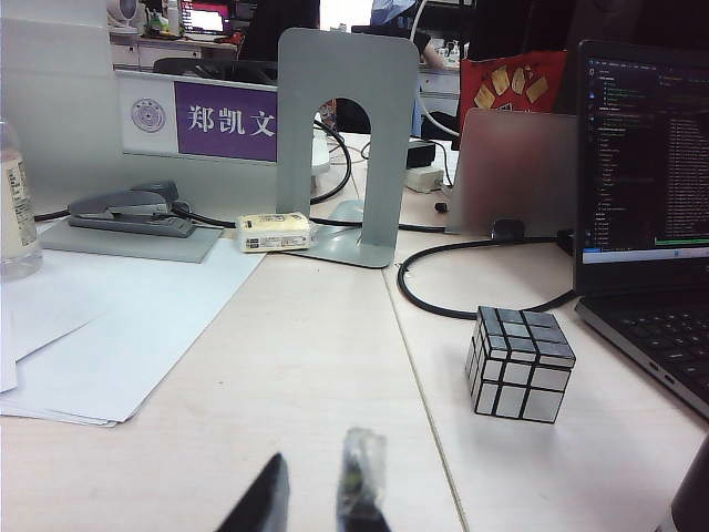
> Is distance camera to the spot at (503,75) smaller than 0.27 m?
No
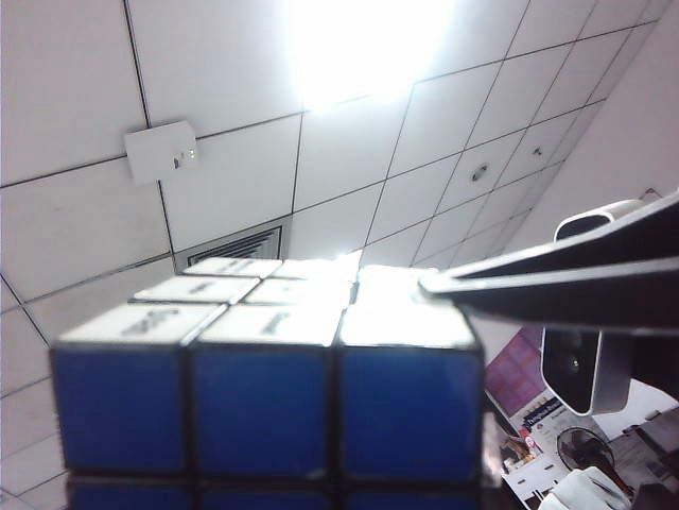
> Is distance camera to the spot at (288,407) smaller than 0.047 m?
No
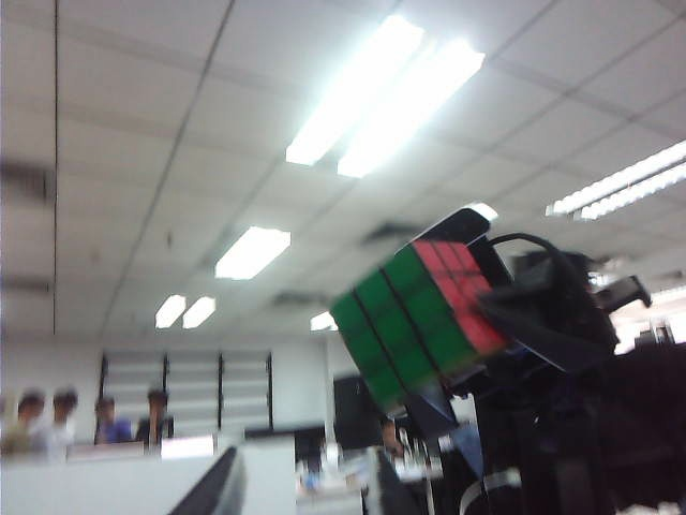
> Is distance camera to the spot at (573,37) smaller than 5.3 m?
Yes
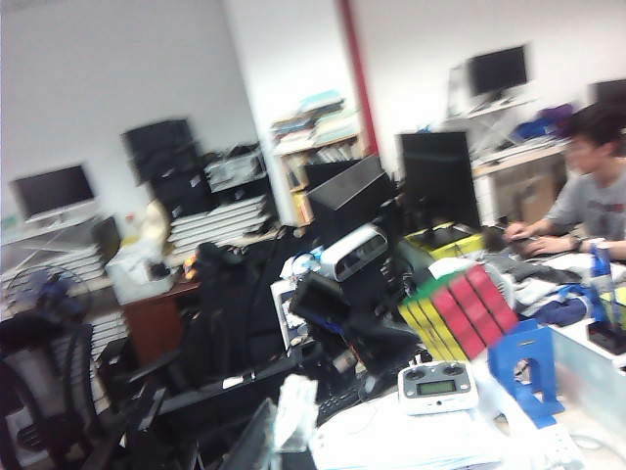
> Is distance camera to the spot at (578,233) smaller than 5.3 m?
Yes
